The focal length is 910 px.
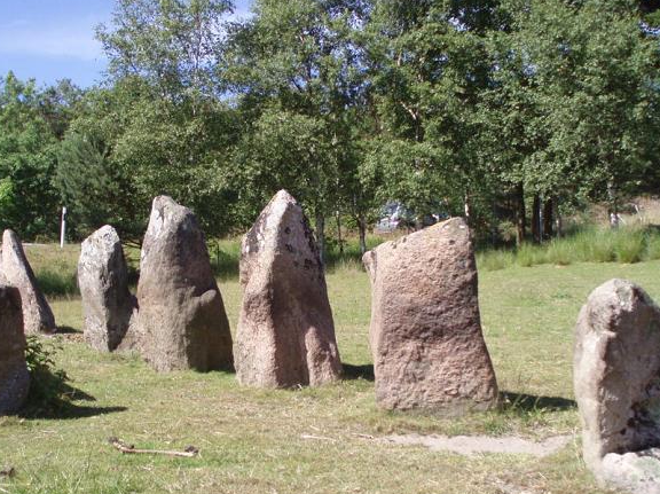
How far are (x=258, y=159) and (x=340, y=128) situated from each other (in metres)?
3.30

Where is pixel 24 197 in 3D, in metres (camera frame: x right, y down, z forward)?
(-13.97, -2.25, 41.39)

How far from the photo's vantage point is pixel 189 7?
30902 mm

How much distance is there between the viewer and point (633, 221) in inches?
1460

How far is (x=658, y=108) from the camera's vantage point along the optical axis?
2765 cm

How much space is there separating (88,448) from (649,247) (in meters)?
20.3

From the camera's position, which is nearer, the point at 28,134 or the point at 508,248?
the point at 508,248

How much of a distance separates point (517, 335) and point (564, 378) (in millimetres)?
3596

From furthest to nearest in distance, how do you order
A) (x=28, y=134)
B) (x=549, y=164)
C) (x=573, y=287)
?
(x=28, y=134) → (x=549, y=164) → (x=573, y=287)

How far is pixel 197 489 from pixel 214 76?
26310 mm

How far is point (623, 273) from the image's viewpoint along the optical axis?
72.0 ft

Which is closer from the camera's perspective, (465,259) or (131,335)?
(465,259)

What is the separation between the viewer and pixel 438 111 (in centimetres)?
3061

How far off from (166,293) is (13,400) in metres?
3.63

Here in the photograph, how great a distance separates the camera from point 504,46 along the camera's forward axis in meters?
29.5

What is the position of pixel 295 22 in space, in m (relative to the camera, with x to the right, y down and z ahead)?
(-1.21, -7.77, 31.62)

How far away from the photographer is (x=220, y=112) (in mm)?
31008

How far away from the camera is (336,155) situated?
3154 cm

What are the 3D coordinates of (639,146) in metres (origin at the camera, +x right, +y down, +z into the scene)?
(9.29, -3.02, 27.36)

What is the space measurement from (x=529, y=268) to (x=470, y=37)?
927 centimetres

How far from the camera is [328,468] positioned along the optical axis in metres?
7.01

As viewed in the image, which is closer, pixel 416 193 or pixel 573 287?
pixel 573 287

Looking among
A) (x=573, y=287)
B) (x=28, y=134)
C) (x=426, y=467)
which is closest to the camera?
(x=426, y=467)
